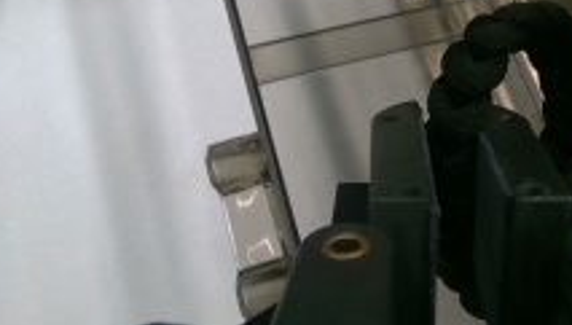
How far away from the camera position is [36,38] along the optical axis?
219mm

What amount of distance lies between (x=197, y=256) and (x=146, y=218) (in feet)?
0.07

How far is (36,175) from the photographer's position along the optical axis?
20.4cm

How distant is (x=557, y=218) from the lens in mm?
70

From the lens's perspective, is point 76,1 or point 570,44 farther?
point 76,1

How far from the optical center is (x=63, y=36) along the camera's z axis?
219mm

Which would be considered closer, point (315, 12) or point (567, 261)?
point (567, 261)

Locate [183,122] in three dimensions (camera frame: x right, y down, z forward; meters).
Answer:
(-0.034, -0.014, 0.209)

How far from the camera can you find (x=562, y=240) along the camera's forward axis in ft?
0.22

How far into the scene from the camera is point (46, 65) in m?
0.22

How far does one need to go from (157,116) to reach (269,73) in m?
0.04

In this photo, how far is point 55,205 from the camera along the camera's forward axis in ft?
0.66

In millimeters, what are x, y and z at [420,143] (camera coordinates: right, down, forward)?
(21, -3, 90)

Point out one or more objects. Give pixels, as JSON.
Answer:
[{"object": "black braided hair tie", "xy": [527, 76]}]

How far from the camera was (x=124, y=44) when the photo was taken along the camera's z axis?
0.22 meters

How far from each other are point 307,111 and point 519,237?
143 millimetres

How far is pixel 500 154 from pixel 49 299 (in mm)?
153

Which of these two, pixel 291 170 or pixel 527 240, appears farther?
pixel 291 170
